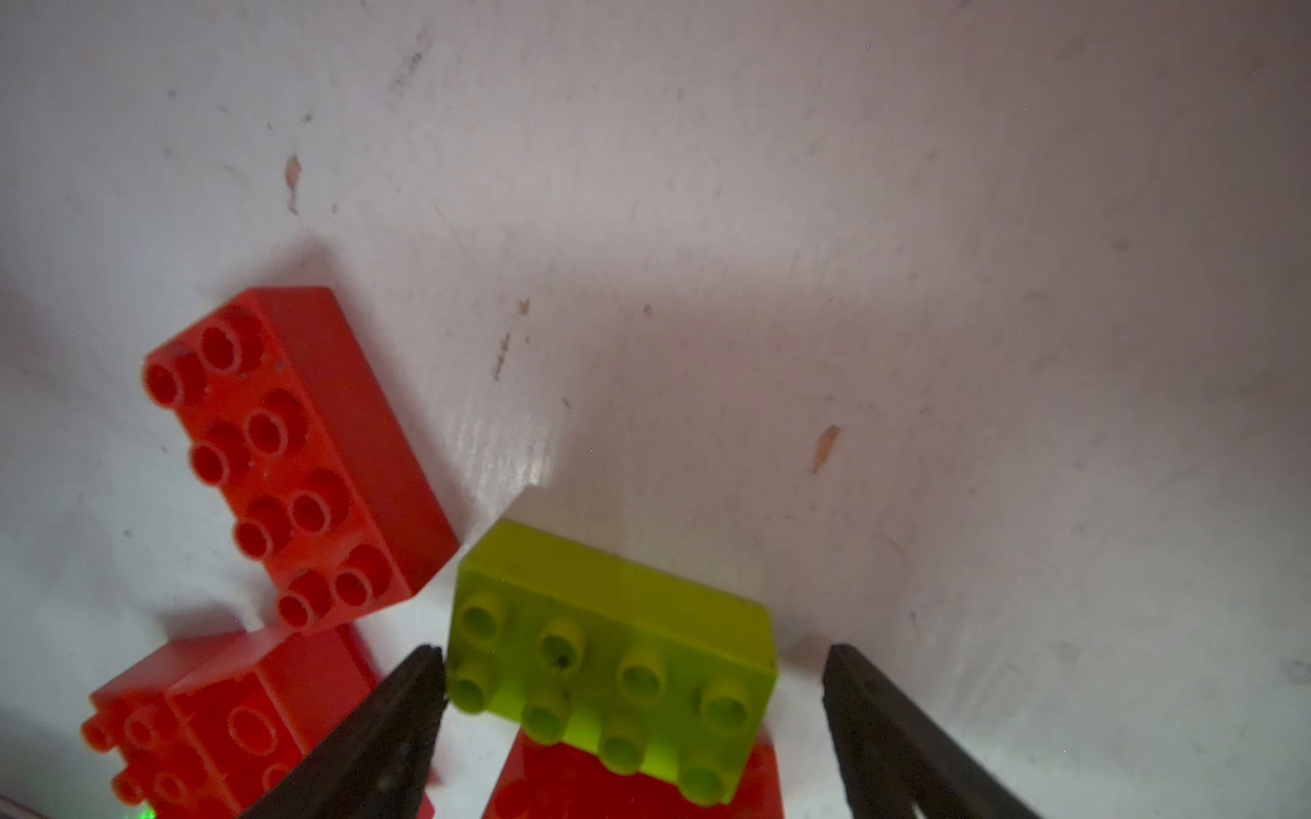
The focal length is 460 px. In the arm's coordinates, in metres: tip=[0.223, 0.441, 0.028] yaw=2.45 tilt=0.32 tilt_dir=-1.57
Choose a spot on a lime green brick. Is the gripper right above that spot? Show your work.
Lime green brick: pixel (598, 650)
Spot straight below the gripper: (627, 668)
Error right in the picture ≈ -0.005 m
Error up in the picture ≈ 0.008 m
Picture right, in the arm's axes = (cos(yaw), sin(yaw)) = (cos(2.45), sin(2.45)) = (-0.770, 0.638)
Picture up, in the arm's axes = (-sin(yaw), cos(yaw)) = (-0.638, -0.770)
Move = error right × picture right + error up × picture up = -0.005 × (-0.770, 0.638) + 0.008 × (-0.638, -0.770) = (-0.001, -0.009) m
Goal = tip + move = (0.223, 0.441) + (-0.001, -0.009) = (0.222, 0.432) m
Length of the move = √((-0.001)² + (-0.009)²) = 0.009 m
Lined up (within 0.02 m)? 0.009 < 0.02, so yes
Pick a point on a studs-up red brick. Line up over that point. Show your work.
Studs-up red brick: pixel (266, 382)
Spot straight below the gripper: (627, 668)
Error right in the picture ≈ -0.069 m
Error up in the picture ≈ 0.054 m
Picture right, in the arm's axes = (cos(yaw), sin(yaw)) = (cos(2.45), sin(2.45)) = (-0.770, 0.638)
Picture up, in the arm's axes = (-sin(yaw), cos(yaw)) = (-0.638, -0.770)
Move = error right × picture right + error up × picture up = -0.069 × (-0.770, 0.638) + 0.054 × (-0.638, -0.770) = (0.019, -0.086) m
Goal = tip + move = (0.223, 0.441) + (0.019, -0.086) = (0.242, 0.355) m
Length of the move = √(0.019² + (-0.086)²) = 0.088 m
Already lined up (within 0.02 m)? 0.088 ≥ 0.02, so no
